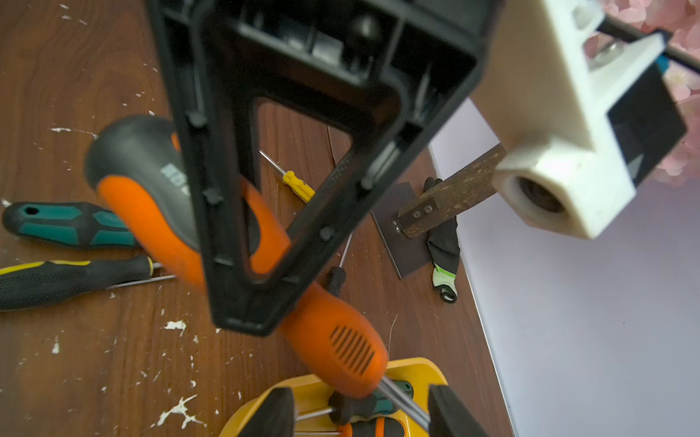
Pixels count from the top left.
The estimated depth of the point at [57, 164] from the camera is 242 millimetres.
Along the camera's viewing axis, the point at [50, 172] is 237 millimetres out.
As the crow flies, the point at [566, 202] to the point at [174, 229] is 111 millimetres.
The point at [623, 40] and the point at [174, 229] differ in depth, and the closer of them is the point at [174, 229].
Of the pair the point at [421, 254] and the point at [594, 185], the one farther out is the point at [421, 254].
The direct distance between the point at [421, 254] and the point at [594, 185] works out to 456 millimetres.
